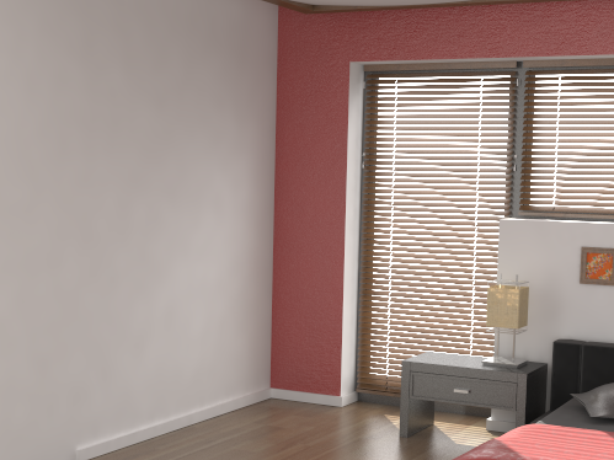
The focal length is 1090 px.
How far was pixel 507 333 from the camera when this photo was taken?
6088mm

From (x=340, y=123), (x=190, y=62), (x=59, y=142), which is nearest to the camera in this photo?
(x=59, y=142)

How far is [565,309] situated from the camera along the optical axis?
19.5 feet

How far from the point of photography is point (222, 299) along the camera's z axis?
6374mm

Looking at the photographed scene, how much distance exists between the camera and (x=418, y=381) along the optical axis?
5.88 meters

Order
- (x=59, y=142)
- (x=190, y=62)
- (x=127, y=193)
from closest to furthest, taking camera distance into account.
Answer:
(x=59, y=142) → (x=127, y=193) → (x=190, y=62)

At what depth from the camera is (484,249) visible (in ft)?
21.1

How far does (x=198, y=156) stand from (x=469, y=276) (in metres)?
1.75

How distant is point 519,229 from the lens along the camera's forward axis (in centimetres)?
604

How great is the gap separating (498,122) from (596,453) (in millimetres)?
2631

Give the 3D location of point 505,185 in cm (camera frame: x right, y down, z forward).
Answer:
(115, -26, 634)

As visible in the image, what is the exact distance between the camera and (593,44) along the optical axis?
5.93 meters

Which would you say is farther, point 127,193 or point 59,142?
point 127,193

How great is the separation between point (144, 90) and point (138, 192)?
1.71ft

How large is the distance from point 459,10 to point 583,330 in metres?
1.94

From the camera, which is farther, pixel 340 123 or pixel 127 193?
pixel 340 123

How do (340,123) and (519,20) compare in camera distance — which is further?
(340,123)

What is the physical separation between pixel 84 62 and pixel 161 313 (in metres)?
1.41

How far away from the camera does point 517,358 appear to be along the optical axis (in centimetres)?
607

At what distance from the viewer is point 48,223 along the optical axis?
16.5ft

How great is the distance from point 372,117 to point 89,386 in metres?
2.50

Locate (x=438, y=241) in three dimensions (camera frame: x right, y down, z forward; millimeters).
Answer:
(791, 71, 6550)

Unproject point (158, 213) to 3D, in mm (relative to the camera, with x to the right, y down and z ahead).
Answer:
(-784, -86, 5774)
